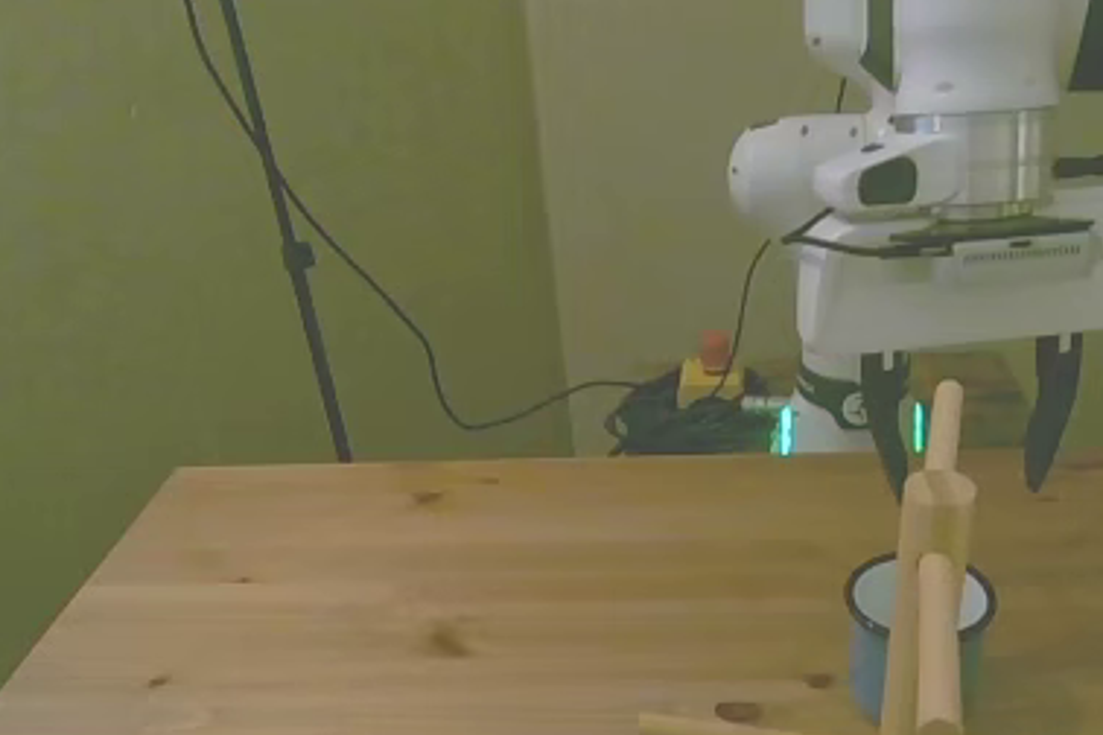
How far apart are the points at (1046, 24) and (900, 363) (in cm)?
18.4
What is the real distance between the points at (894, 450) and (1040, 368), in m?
0.095
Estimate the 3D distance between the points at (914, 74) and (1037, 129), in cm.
6.8
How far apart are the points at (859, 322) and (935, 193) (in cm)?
7.8
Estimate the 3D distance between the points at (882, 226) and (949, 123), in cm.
5.9
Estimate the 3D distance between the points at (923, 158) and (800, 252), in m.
0.085
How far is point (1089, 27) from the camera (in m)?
0.632
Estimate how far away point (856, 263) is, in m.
0.617
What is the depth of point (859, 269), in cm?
62.1
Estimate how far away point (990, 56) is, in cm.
56.6
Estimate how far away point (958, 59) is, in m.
0.569
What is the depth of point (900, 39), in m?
0.588
